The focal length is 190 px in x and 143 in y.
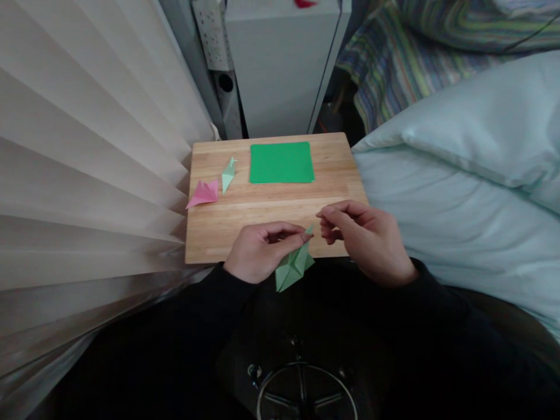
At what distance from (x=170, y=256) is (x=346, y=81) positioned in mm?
1342

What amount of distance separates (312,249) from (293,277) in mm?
143

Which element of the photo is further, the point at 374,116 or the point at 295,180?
the point at 374,116

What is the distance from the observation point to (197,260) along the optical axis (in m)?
0.354

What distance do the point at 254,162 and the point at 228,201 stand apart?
146mm

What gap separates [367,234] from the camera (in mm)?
197

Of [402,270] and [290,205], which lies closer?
[402,270]

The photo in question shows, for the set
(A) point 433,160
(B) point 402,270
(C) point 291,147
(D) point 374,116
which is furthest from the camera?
(D) point 374,116

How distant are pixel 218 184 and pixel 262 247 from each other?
0.965 ft

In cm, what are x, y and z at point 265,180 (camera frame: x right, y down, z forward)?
(-3.4, -9.3, 43.6)

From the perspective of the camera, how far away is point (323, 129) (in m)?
1.019

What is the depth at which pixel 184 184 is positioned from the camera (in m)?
0.452

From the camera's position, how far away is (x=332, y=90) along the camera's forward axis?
109.7 centimetres

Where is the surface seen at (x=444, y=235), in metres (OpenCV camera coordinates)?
(0.276, 0.058, 0.343)

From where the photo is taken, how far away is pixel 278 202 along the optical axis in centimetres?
41.7

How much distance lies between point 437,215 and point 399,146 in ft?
0.685

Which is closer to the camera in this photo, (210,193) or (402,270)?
(402,270)

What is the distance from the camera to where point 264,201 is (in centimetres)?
41.7

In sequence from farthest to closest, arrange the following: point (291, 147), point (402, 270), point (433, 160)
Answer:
point (291, 147) > point (433, 160) > point (402, 270)

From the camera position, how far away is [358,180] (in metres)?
0.454

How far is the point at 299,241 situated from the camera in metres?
0.217

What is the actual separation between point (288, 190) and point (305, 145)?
0.570 feet

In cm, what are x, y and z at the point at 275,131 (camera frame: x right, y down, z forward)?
(-2.0, -40.5, 72.4)
